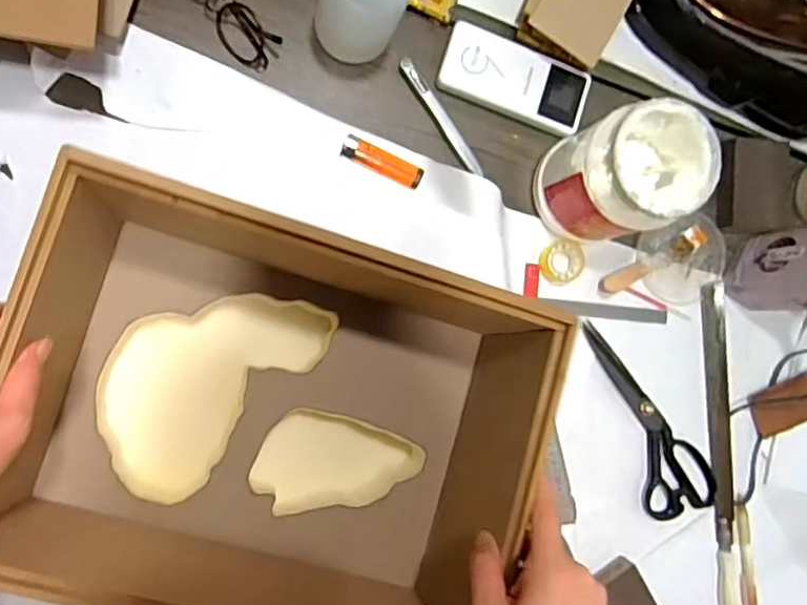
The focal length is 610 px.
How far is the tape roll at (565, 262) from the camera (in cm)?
64.1
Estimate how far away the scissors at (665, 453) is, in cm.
66.1
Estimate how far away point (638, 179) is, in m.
0.528
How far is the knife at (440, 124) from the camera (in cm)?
62.5
